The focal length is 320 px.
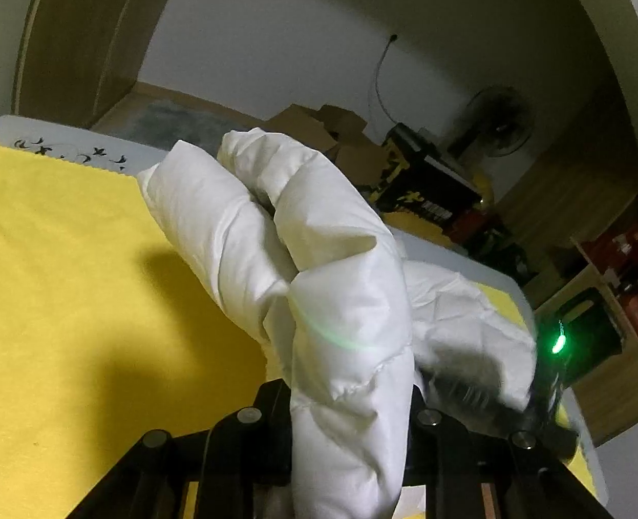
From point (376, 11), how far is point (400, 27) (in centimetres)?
16.1

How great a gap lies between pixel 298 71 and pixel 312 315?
1.658 metres

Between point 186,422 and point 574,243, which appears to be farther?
point 574,243

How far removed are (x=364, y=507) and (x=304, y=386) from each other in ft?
0.122

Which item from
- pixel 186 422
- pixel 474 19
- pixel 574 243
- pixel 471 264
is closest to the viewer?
pixel 186 422

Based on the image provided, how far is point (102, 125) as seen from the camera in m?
0.922

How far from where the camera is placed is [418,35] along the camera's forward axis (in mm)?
1313

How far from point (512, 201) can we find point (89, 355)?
2607 millimetres

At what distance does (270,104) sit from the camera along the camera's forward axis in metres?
1.523

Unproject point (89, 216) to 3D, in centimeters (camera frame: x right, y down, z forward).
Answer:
(-24.4, -4.8, 26.7)

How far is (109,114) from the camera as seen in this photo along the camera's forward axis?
98.7 centimetres

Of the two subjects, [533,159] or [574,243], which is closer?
[574,243]

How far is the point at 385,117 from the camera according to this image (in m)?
1.665

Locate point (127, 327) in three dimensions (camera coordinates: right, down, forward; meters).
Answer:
(-0.163, 0.054, 0.227)

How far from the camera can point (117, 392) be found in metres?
0.186

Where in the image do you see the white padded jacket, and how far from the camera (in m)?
(326, 299), 0.085 m

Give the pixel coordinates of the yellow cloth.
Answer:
(49,289)

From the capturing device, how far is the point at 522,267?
1.712m

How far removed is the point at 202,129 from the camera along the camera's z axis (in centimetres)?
124.9
